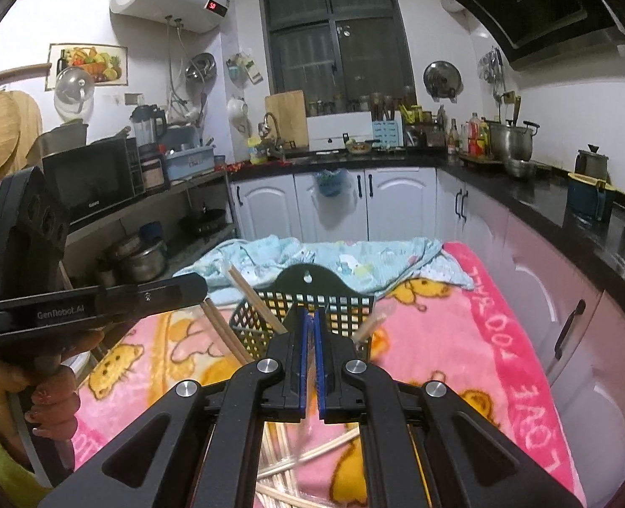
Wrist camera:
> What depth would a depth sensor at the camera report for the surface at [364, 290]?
19.8 inches.
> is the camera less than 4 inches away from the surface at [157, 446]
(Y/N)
Y.
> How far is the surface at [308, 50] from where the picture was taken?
66.3 inches.
